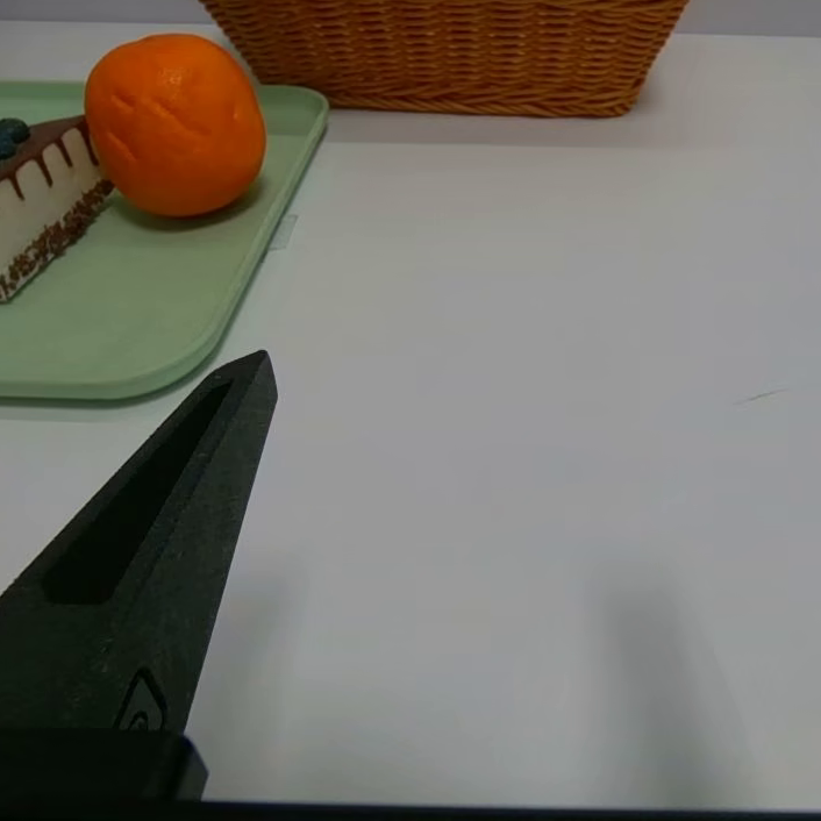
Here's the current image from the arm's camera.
Is a leftward sweep from the image centre the one that risks meeting the tray at (111, 325)?
Yes
If this photo were flipped top-to-bottom, on which side would the orange at (168, 98) appear, left or right?
Left
Would the orange at (168, 98) be on the left or right hand side of a person facing the camera head-on?
Right
